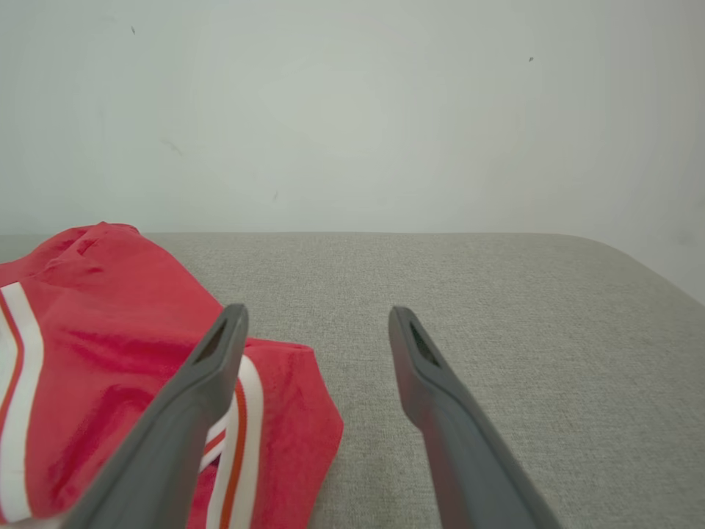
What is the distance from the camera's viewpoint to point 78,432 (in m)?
0.124

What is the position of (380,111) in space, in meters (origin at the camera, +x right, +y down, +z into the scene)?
(0.041, -0.228, 0.554)

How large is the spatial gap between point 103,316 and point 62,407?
0.071 meters

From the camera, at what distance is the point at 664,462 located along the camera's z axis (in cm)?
18.1

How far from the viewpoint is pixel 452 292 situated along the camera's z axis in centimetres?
30.8

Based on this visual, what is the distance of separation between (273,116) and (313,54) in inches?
3.99

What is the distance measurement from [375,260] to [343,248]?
45 millimetres

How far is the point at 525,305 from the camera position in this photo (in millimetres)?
297

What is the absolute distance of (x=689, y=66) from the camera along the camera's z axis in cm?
54.0

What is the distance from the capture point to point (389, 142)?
0.573 m

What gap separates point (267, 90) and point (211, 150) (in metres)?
0.129

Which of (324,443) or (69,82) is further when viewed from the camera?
(69,82)

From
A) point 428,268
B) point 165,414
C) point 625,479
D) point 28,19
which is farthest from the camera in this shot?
point 28,19

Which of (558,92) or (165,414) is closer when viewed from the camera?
(165,414)

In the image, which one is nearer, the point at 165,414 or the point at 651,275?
the point at 165,414

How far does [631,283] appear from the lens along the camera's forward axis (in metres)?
0.347

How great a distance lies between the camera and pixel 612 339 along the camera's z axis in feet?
0.873

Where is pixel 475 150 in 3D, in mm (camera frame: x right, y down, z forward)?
(189, -176, 582)

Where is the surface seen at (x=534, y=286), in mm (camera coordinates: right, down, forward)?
(159, 19, 325)

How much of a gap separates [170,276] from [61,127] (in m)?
0.480

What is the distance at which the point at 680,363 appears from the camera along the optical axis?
0.248 meters

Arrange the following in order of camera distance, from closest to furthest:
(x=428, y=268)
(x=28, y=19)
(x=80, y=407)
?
(x=80, y=407), (x=428, y=268), (x=28, y=19)

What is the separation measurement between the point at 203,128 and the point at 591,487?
24.02 inches
